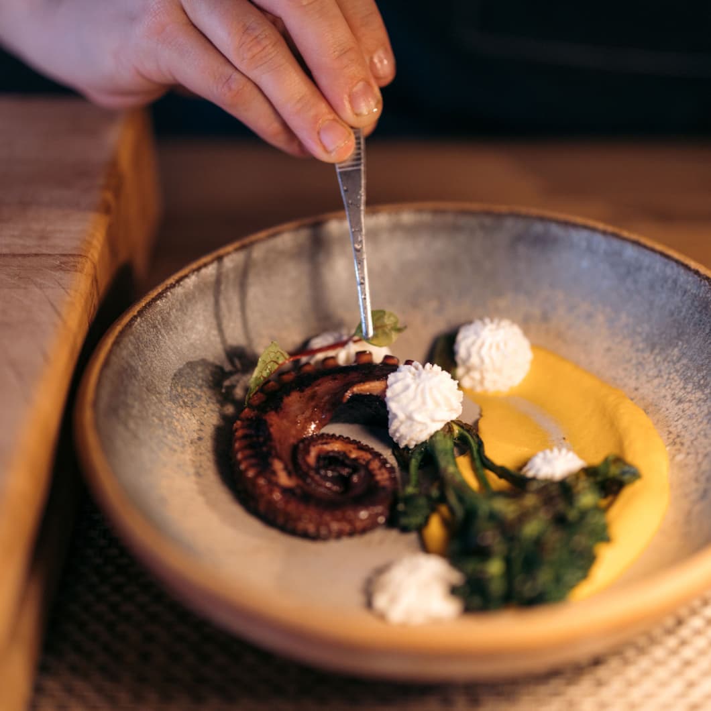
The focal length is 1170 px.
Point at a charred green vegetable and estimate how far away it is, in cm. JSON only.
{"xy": [510, 520], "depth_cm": 34.1}
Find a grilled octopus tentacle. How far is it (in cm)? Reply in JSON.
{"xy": [311, 457], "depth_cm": 39.6}
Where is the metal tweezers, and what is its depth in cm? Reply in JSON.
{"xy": [357, 223], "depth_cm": 44.5}
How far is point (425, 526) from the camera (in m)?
0.376
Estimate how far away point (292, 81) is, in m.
0.436
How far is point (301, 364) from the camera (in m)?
0.451
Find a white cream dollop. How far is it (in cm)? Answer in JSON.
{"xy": [416, 590], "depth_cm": 33.5}
